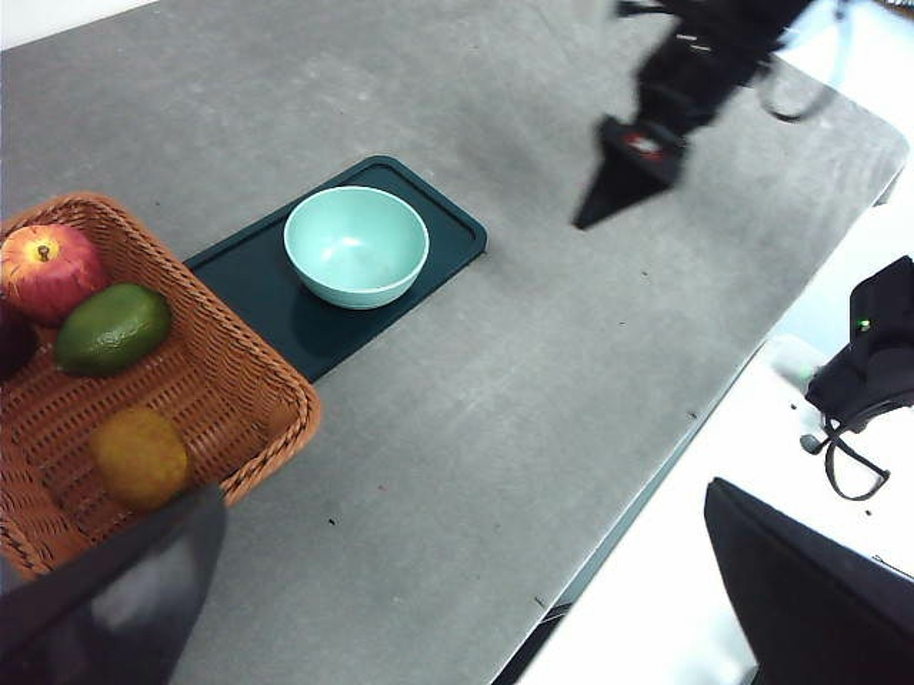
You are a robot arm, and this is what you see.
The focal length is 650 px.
Question: how wide would u say the green fruit @ x=112, y=328 is
Answer: 0.053 metres

Question: Which of these two is further from the camera: the dark plate @ x=454, y=240, the red apple @ x=50, y=271?
Answer: the dark plate

Question: What's the depth of the wicker basket @ x=243, y=386 in this frame?
Answer: 0.482 metres

Question: Need depth of the yellow-brown fruit @ x=140, y=457 from the camera.
Answer: 0.416 metres

Question: Between the wicker basket @ x=243, y=386 and the red apple @ x=50, y=271, how far is it?
Answer: 0.153 metres

